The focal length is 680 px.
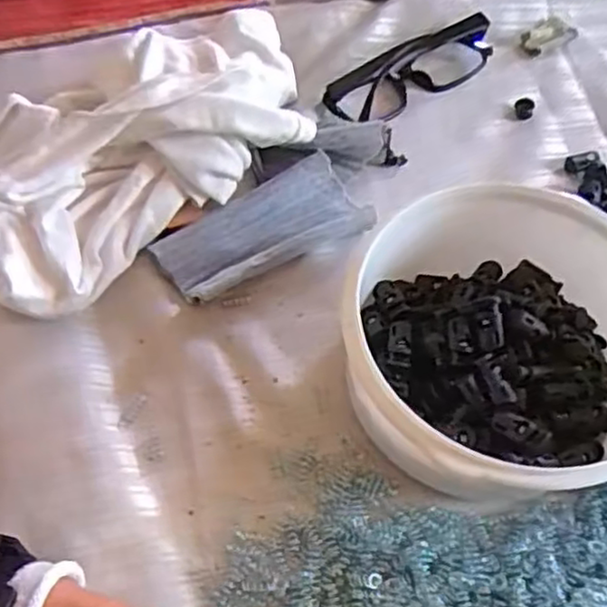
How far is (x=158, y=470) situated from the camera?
1.158ft

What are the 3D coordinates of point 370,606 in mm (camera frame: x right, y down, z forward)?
(31, 146, 315)

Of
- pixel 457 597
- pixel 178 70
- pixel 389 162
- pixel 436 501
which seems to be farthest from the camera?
pixel 389 162

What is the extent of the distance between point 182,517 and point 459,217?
219mm

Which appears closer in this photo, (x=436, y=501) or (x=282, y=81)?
(x=436, y=501)

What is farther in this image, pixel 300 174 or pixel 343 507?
pixel 300 174

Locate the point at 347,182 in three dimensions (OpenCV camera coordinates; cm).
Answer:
(2.6, -7.6, 46.8)

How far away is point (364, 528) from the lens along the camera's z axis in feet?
1.100

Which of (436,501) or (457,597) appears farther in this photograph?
(436,501)

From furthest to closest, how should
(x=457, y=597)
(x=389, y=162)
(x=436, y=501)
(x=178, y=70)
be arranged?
(x=389, y=162) > (x=178, y=70) > (x=436, y=501) > (x=457, y=597)

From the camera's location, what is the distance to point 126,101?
40.2 cm

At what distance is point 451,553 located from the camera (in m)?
0.333

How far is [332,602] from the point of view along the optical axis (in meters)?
0.317

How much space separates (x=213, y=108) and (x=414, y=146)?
15.2 cm

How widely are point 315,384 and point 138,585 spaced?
14.5 centimetres

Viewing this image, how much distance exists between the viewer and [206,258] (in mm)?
418

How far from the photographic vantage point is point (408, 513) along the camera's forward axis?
13.61 inches

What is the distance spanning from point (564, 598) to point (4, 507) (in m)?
0.281

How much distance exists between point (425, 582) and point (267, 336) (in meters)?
0.162

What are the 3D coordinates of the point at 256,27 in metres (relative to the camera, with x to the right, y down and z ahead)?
(-0.035, -0.179, 0.483)

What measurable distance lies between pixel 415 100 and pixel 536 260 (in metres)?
0.173

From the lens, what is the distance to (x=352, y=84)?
0.493m

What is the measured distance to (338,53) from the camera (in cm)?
51.9
